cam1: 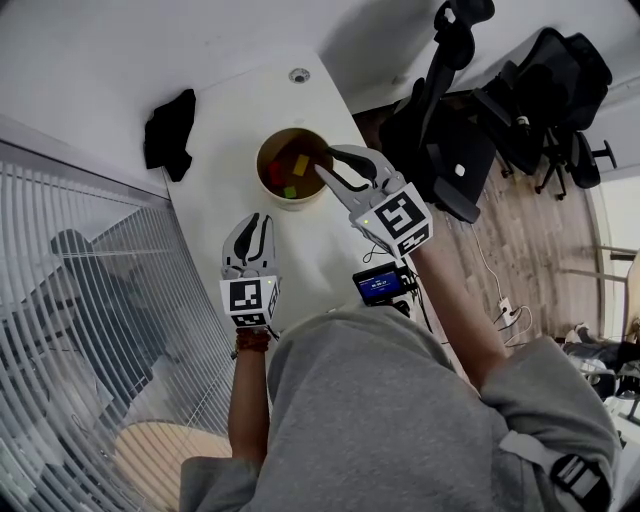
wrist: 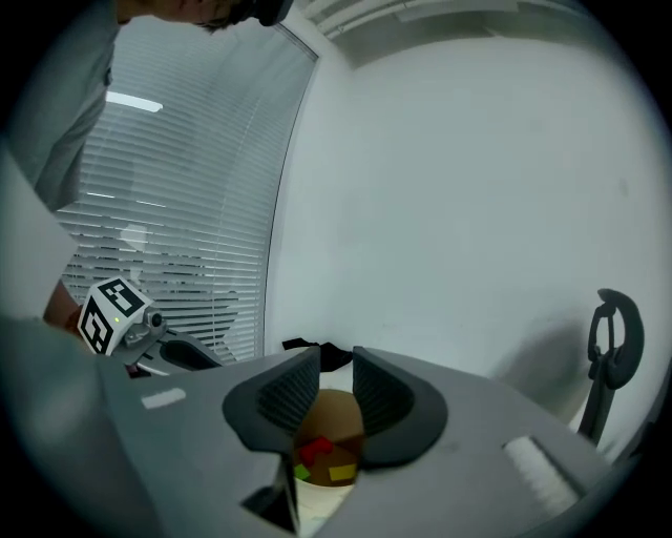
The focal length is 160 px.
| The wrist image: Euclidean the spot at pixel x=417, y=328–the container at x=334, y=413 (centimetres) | 38.2 |
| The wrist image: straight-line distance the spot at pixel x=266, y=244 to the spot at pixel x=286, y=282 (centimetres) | 14.6 |
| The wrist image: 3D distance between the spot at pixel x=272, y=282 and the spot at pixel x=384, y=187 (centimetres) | 54.9 |
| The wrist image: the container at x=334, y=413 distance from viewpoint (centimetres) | 22.5 |
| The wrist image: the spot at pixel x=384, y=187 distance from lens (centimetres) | 57.7 |
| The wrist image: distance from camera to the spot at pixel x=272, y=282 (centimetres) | 49.5 |
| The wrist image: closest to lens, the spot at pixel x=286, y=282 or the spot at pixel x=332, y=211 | spot at pixel x=286, y=282 |
